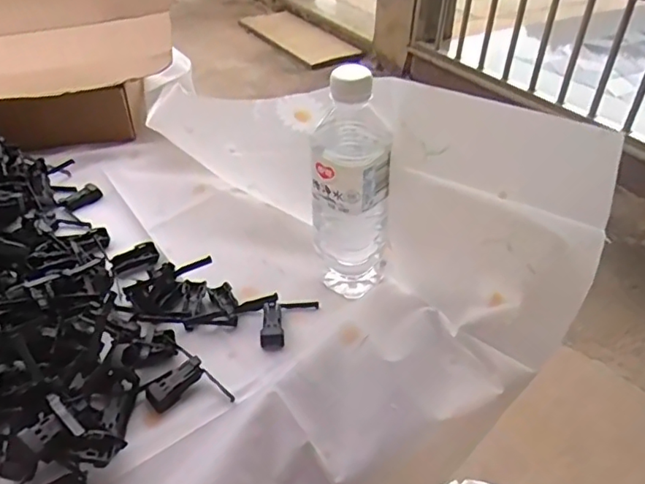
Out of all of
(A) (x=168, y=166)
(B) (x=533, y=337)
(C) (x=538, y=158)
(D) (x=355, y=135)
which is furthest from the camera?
(A) (x=168, y=166)

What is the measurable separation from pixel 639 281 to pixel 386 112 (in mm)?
1121

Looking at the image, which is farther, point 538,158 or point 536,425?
point 536,425

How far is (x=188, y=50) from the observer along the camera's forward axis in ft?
8.435

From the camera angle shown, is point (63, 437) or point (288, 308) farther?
point (288, 308)

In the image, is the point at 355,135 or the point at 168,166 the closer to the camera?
the point at 355,135

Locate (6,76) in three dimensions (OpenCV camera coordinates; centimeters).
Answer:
(-39.2, -20.5, 68.6)

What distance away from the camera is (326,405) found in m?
0.406

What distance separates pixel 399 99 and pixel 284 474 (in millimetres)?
284

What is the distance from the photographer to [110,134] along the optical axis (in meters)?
0.753

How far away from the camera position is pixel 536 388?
107.3 cm

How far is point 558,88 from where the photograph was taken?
1761 mm

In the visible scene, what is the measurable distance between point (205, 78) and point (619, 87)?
56.64 inches

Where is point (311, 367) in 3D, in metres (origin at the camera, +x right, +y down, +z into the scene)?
(-0.009, 0.098, 0.432)

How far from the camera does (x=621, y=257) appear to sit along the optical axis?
134.7 cm

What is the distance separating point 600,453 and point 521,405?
147 millimetres

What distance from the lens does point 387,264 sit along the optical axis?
531 mm

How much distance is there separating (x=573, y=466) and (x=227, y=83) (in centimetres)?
164.8

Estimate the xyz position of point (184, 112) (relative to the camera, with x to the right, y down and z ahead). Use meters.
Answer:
(-0.144, -0.134, 0.575)

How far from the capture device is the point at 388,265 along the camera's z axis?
52.7 centimetres

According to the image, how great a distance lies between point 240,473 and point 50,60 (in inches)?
22.94

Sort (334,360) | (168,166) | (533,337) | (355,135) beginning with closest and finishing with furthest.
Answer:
(533,337)
(334,360)
(355,135)
(168,166)

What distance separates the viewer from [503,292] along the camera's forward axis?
0.404m
